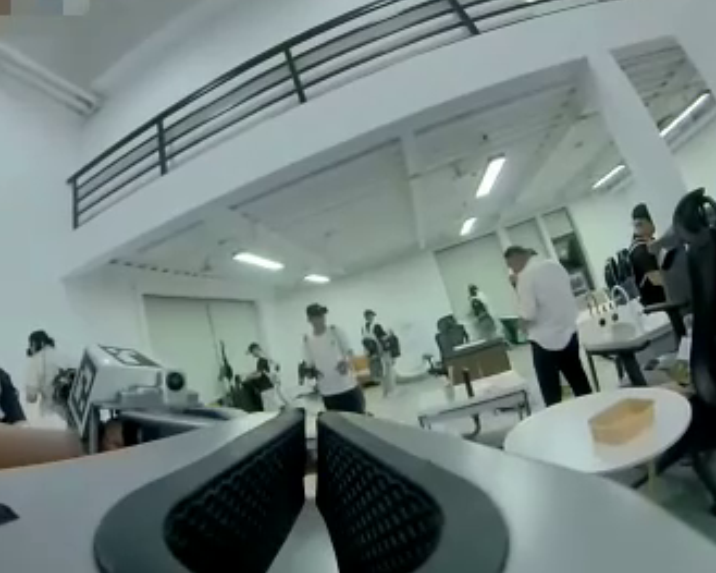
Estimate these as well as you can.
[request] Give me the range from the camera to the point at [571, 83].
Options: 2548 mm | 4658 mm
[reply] 2548 mm
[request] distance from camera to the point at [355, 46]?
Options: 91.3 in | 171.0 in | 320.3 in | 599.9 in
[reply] 91.3 in
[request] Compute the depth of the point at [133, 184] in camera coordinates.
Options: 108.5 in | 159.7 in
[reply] 108.5 in
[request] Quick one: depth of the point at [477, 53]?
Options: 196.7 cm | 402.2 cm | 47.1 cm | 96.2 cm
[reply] 196.7 cm
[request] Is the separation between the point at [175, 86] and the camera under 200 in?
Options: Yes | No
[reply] Yes
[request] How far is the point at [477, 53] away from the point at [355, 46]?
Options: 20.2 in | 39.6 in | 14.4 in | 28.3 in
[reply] 39.6 in
